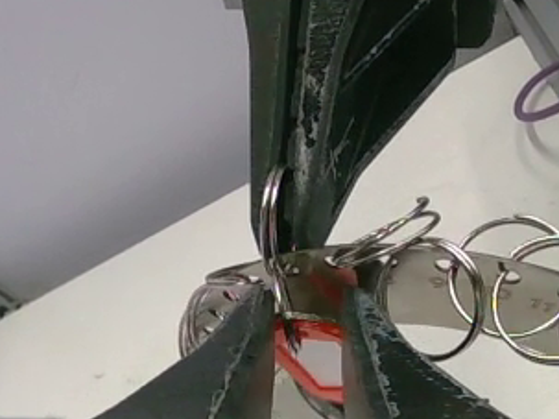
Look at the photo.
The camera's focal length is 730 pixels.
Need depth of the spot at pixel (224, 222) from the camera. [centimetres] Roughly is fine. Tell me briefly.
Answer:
The spot at pixel (224, 222) has a depth from the camera of 75 centimetres.
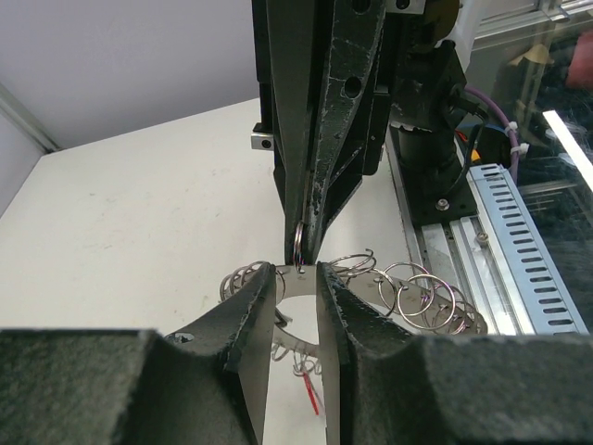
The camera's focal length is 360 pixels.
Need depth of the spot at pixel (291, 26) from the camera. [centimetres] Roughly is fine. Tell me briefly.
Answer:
The spot at pixel (291, 26) has a depth from the camera of 15 centimetres.
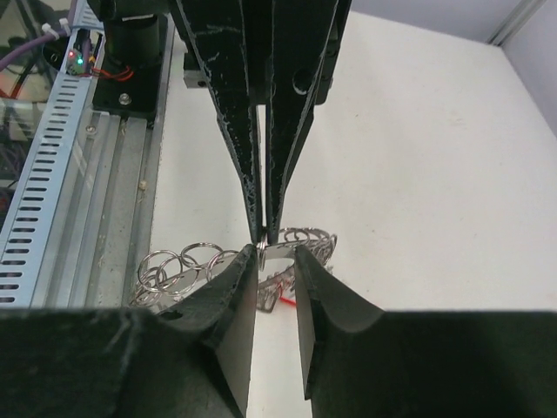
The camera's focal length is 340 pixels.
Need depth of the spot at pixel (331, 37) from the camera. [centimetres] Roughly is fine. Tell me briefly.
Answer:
The spot at pixel (331, 37) has a depth from the camera of 14 centimetres.
